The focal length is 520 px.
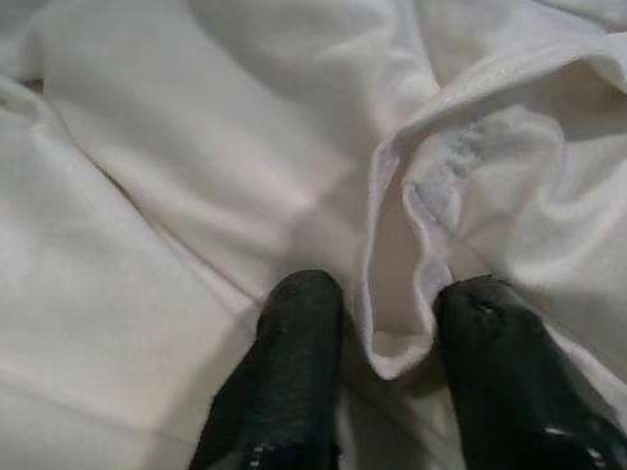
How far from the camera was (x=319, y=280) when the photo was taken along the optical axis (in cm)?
9.6

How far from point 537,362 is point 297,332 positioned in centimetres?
3.4

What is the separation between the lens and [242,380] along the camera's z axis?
0.223ft

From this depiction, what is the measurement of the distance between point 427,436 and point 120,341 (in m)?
0.06

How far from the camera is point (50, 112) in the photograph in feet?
0.41

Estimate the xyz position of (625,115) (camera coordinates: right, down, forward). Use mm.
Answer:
(68, -26, 108)

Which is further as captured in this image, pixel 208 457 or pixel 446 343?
pixel 446 343

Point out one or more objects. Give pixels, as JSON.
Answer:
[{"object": "white cloth", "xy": [409, 247]}]

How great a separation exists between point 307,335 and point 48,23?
10.1 cm

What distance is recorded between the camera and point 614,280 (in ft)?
0.30

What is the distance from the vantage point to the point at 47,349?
9.9 centimetres

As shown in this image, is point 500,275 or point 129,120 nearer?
point 500,275

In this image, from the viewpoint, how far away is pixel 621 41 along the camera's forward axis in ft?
0.39

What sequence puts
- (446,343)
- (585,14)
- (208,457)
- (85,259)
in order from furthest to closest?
(585,14), (85,259), (446,343), (208,457)

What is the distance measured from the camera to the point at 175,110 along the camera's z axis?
114 millimetres

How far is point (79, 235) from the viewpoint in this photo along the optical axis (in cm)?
10.8

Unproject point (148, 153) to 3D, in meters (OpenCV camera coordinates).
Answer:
(-0.035, -0.017, 0.115)

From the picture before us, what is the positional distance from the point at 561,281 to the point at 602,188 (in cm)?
2.2
